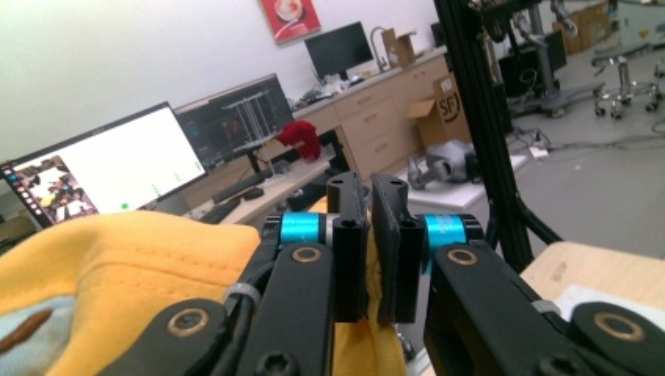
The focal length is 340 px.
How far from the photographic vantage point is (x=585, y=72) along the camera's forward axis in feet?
11.342

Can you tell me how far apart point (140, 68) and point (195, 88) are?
1.331 ft

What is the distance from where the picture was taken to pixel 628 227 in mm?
1421

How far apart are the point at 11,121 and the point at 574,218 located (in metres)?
3.409

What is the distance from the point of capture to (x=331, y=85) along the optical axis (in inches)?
114.12

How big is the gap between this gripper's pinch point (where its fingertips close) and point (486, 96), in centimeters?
117.9

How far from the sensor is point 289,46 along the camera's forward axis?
3.080m

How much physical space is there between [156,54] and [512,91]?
325.9 cm

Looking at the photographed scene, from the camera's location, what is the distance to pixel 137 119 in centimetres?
138.8

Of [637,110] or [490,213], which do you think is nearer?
[490,213]

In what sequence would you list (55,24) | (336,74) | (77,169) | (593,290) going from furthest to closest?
(336,74)
(55,24)
(77,169)
(593,290)

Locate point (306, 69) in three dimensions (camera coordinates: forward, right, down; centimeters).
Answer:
(316.4, -24.4, -109.9)

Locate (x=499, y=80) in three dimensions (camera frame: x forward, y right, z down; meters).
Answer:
(3.395, 1.670, -1.074)

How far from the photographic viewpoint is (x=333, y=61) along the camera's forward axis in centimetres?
307.2

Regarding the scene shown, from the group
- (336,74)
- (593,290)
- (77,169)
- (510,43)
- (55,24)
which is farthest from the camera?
(510,43)

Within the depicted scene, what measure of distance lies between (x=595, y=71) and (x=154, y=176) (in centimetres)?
403.9

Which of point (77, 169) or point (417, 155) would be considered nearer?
point (77, 169)

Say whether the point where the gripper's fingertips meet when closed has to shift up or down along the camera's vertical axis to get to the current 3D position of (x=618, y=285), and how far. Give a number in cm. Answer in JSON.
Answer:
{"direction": "down", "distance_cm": 11.9}

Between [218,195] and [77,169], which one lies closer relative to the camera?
[77,169]

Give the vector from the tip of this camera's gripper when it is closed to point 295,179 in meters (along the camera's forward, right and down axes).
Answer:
(1.393, -0.174, -0.044)

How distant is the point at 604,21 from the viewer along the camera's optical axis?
4.454m

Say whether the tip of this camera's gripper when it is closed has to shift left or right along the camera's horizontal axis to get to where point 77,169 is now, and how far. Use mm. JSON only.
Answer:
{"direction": "left", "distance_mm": 972}

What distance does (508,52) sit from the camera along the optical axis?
3.506m

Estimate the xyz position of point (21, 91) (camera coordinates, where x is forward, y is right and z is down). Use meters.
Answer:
(2.271, -2.092, -0.646)

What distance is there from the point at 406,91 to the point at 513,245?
2.043m

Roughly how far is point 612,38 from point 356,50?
11.883 feet

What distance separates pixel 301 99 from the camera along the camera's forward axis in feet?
9.103
